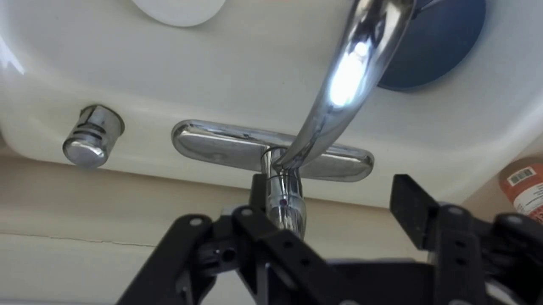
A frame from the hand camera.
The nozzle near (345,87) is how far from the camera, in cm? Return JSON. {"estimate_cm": 16.2}
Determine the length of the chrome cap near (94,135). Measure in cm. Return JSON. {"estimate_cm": 6.6}
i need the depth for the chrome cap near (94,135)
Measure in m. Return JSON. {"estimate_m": 0.306}
